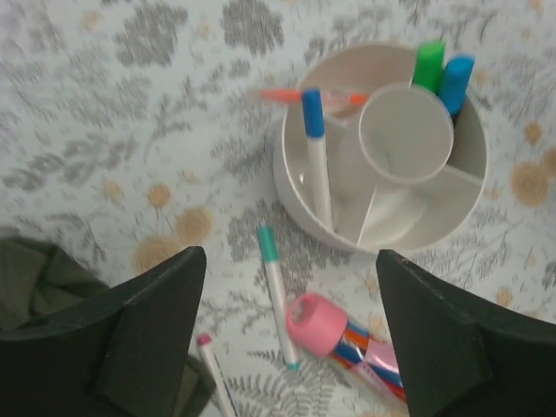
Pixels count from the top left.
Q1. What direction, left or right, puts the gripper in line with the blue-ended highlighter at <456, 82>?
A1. right

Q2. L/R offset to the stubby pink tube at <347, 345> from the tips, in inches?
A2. right by 1.7

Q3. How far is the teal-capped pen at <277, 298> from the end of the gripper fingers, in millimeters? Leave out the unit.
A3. 175

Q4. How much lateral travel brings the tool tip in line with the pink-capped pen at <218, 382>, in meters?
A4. left by 0.061

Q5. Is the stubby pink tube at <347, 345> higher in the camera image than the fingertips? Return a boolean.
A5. False

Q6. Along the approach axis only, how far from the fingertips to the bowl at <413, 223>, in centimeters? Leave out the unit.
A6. 10.0

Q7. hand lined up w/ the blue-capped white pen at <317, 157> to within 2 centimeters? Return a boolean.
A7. False

